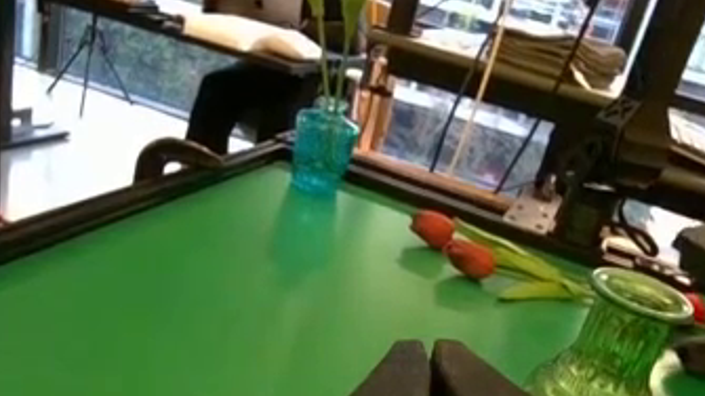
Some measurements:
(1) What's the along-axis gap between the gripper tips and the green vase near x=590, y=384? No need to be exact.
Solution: That'd be 20 centimeters.
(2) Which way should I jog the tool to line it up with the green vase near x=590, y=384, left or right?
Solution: My answer: right.
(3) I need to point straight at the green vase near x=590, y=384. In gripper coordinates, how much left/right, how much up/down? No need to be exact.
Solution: Move 10 centimeters right and 12 centimeters down.
